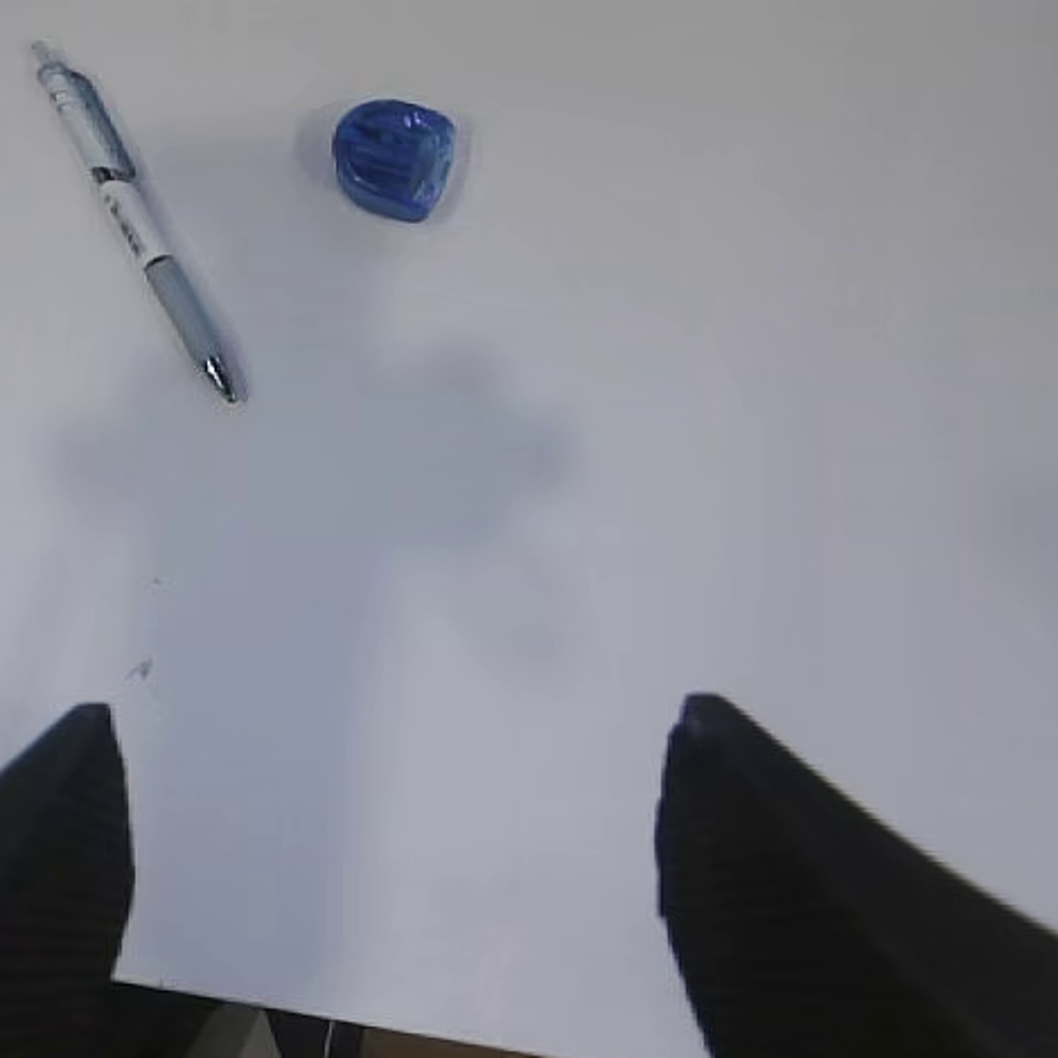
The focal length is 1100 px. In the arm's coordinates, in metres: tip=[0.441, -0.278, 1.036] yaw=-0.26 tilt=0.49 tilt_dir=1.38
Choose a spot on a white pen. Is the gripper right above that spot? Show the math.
White pen: pixel (73, 95)
Spot straight below the gripper: (401, 619)
Offset right in the picture ≈ -0.114 m
Offset up in the picture ≈ 0.185 m
Picture right, in the arm's axes = (cos(yaw), sin(yaw)) = (cos(-0.26), sin(-0.26)) = (0.966, -0.257)
Picture up, in the arm's axes = (-sin(yaw), cos(yaw)) = (0.257, 0.966)
Move = offset right × picture right + offset up × picture up = -0.114 × (0.966, -0.257) + 0.185 × (0.257, 0.966) = (-0.063, 0.208) m
New position = tip + move = (0.441, -0.278) + (-0.063, 0.208) = (0.378, -0.070) m
Distance to move = √((-0.063)² + 0.208²) = 0.217 m
Lined up (within 0.02 m)? 0.217 ≥ 0.02, so no
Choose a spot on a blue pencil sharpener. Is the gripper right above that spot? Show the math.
Blue pencil sharpener: pixel (389, 145)
Spot straight below the gripper: (401, 619)
Offset right in the picture ≈ -0.003 m
Offset up in the picture ≈ 0.163 m
Picture right, in the arm's axes = (cos(yaw), sin(yaw)) = (cos(-0.26), sin(-0.26)) = (0.966, -0.257)
Picture up, in the arm's axes = (-sin(yaw), cos(yaw)) = (0.257, 0.966)
Move = offset right × picture right + offset up × picture up = -0.003 × (0.966, -0.257) + 0.163 × (0.257, 0.966) = (0.039, 0.158) m
New position = tip + move = (0.441, -0.278) + (0.039, 0.158) = (0.480, -0.120) m
Distance to move = √(0.039² + 0.158²) = 0.163 m
Lined up (within 0.02 m)? 0.163 ≥ 0.02, so no
